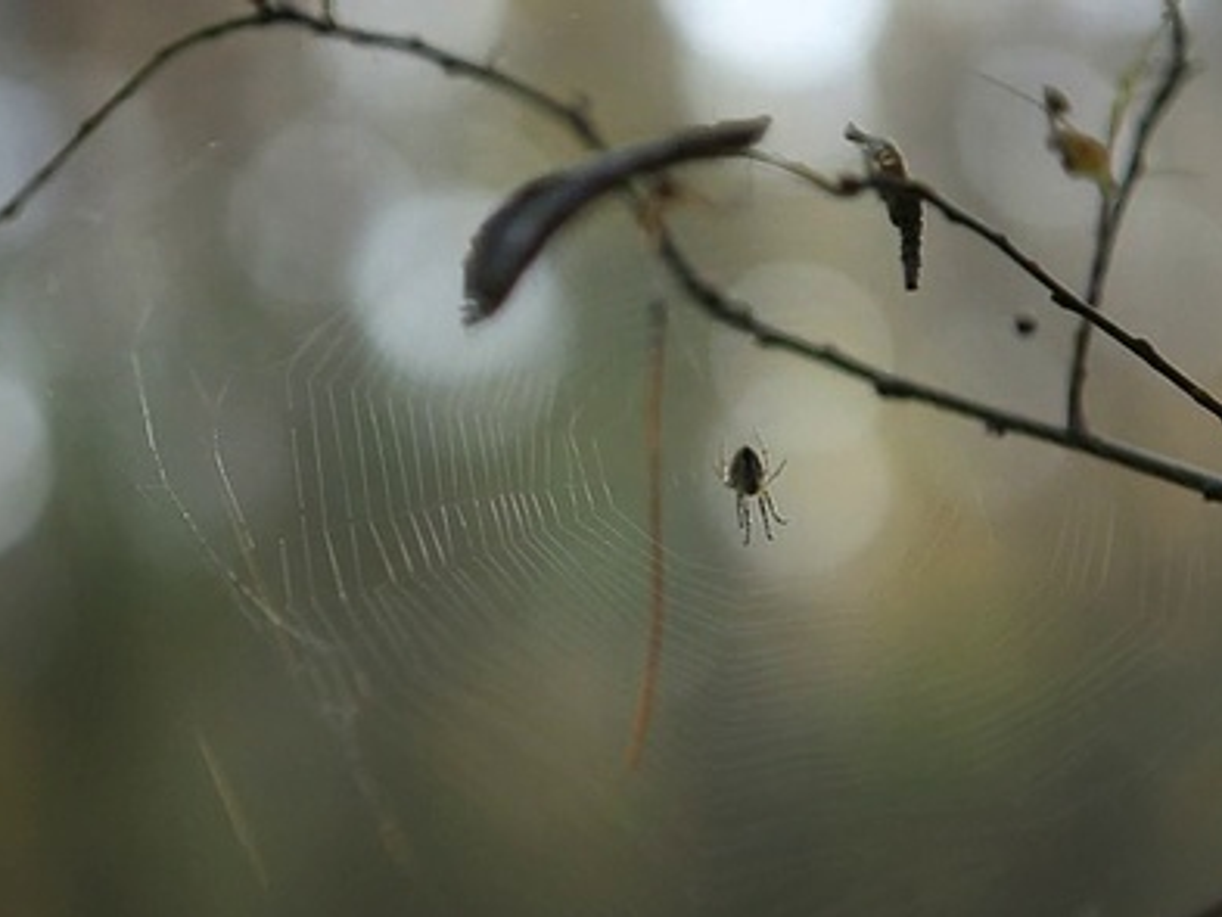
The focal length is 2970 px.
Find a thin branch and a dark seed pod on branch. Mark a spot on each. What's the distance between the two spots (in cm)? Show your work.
Thin branch: at (1161, 368), depth ≈ 38.2 cm
Dark seed pod on branch: at (570, 200), depth ≈ 34.7 cm
Gap in the image plane ≈ 7.9 cm
Depth gap = 38.2 - 34.7 = 3.5 cm
Total distance = sqrt(gap in the image plane^2 + depth gap^2) = sqrt(7.9^2 + 3.5^2) = 8.6 cm
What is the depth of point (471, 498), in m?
0.539
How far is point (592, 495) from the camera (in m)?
0.524
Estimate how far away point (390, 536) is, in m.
0.559
